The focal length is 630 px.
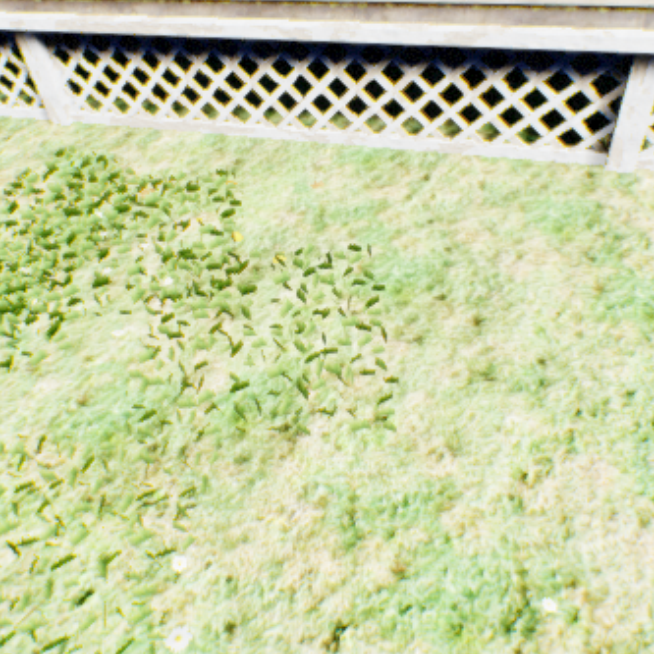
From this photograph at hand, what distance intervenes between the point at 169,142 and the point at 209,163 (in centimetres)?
58

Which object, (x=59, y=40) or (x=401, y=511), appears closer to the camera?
(x=401, y=511)

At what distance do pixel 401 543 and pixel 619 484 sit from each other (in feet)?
3.56

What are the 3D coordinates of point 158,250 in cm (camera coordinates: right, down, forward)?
(-123, -57, 449)

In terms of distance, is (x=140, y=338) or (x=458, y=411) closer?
(x=458, y=411)

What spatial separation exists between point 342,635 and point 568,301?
2314mm

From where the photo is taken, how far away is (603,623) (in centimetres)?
272

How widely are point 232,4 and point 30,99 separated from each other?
9.89 ft

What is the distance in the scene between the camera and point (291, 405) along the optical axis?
3548 millimetres

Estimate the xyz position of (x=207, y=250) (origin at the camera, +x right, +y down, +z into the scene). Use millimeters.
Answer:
(-870, -566, 4486)

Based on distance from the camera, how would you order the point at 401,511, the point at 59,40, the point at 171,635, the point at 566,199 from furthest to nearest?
the point at 59,40 → the point at 566,199 → the point at 401,511 → the point at 171,635

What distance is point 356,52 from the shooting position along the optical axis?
462 cm

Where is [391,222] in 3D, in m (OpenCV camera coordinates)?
(0.46, -0.77, 4.52)

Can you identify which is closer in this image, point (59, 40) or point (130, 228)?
point (130, 228)

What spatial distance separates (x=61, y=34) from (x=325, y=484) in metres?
4.52

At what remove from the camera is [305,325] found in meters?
3.87

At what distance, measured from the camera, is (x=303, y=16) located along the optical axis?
4.44 m

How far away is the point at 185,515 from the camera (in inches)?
125

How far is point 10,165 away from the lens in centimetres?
548

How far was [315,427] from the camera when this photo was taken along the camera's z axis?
3.44 metres

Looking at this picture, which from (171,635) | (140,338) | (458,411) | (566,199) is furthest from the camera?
(566,199)

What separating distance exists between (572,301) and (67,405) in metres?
3.08

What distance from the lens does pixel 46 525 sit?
3.20 metres
